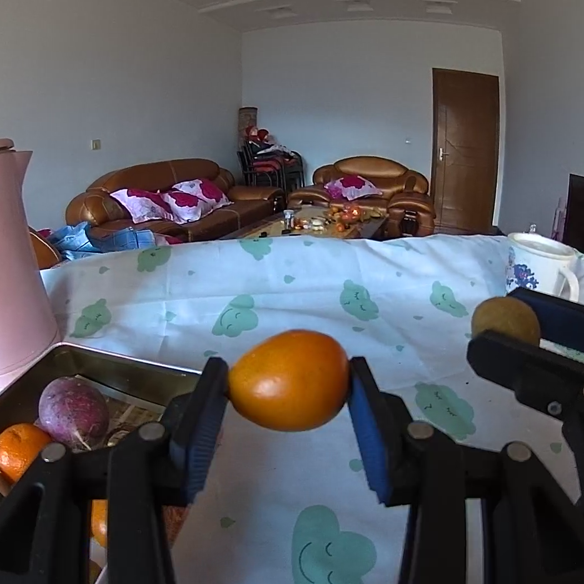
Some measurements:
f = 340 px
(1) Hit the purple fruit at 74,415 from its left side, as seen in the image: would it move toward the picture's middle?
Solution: yes
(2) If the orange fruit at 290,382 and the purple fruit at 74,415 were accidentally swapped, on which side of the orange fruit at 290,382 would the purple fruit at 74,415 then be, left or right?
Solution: right
